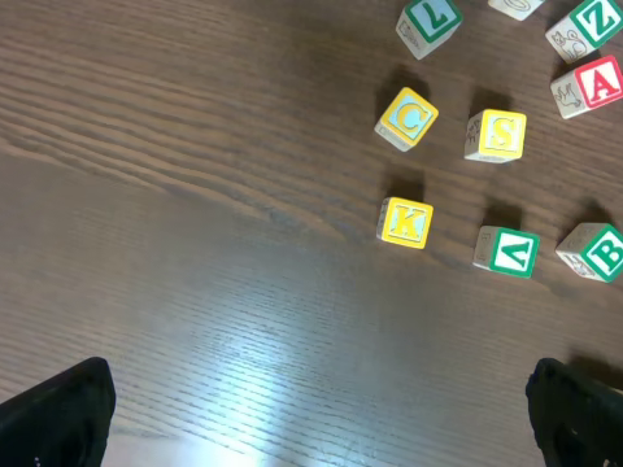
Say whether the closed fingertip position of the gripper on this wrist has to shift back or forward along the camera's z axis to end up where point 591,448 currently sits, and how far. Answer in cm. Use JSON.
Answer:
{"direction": "back", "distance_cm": 2.5}

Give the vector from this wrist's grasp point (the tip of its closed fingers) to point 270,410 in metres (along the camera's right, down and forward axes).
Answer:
(-0.032, 0.102, 0.228)

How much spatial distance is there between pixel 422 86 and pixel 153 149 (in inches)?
8.08

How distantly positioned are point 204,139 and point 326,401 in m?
0.219

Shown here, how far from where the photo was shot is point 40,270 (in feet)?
1.054

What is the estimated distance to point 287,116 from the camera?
0.313 meters

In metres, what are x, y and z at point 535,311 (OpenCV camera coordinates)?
(0.170, 0.060, 0.317)

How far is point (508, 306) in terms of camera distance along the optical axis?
31.7cm

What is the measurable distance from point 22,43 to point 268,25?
0.602ft

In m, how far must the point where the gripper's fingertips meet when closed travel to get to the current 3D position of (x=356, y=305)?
0.227

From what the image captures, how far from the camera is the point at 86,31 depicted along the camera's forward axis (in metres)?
0.313

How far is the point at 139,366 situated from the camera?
324 mm

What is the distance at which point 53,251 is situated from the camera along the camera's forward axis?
1.052ft

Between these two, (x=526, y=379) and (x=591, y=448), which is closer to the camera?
(x=591, y=448)

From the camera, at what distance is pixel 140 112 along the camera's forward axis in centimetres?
31.5

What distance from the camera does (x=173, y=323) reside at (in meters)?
0.322

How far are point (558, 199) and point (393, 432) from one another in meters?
0.217

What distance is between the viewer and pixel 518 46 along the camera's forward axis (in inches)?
12.12

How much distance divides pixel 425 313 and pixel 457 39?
0.205 metres

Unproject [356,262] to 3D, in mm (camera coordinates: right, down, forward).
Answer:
(34, 22, 317)

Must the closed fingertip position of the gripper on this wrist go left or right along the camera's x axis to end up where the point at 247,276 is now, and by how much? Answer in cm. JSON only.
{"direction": "left", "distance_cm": 4.9}

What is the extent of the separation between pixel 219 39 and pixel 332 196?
0.143m

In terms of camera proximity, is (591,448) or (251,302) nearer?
(591,448)

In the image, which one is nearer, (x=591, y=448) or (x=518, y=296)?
(x=591, y=448)

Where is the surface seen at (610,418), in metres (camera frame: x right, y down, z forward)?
(0.048, 0.030, 0.066)
